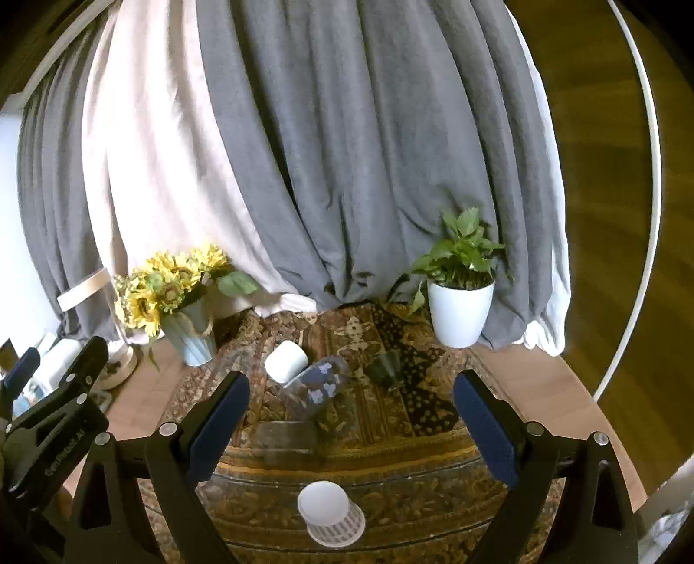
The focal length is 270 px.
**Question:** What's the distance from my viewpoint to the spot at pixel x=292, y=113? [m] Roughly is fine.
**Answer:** 0.41

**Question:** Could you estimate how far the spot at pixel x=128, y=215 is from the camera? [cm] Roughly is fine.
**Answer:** 49

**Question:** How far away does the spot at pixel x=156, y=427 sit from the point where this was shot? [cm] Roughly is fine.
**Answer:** 38

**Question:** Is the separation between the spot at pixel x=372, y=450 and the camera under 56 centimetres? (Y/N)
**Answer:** Y

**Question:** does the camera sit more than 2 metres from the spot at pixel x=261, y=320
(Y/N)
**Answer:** N

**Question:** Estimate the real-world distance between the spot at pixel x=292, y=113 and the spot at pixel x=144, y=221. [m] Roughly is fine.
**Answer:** 0.45

